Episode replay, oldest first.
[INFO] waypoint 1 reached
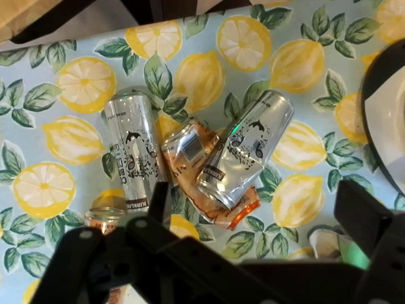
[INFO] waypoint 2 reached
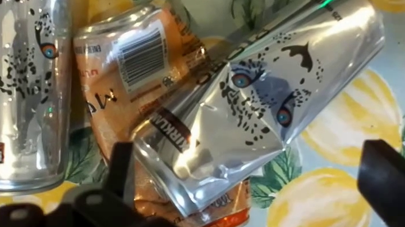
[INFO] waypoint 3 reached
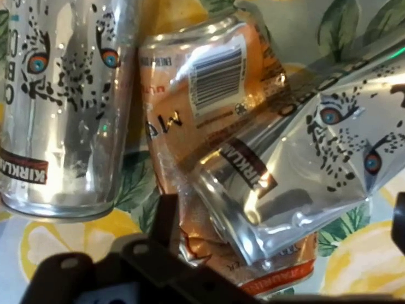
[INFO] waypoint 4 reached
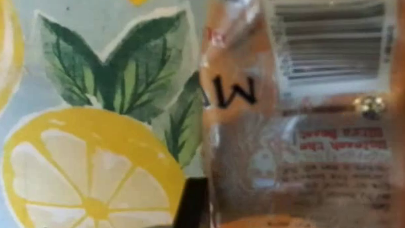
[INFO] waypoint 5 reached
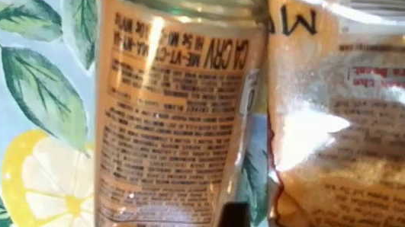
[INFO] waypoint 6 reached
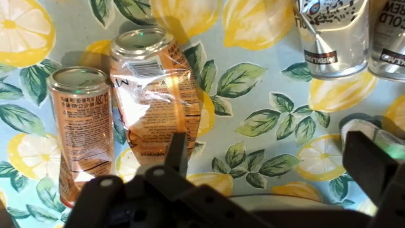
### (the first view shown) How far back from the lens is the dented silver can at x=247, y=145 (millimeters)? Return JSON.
{"answer_mm": 370}

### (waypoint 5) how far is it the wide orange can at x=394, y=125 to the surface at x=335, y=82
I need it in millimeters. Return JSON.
{"answer_mm": 22}

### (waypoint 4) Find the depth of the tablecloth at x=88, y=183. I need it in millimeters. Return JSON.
{"answer_mm": 196}

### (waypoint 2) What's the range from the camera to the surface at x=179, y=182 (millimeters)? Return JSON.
{"answer_mm": 210}

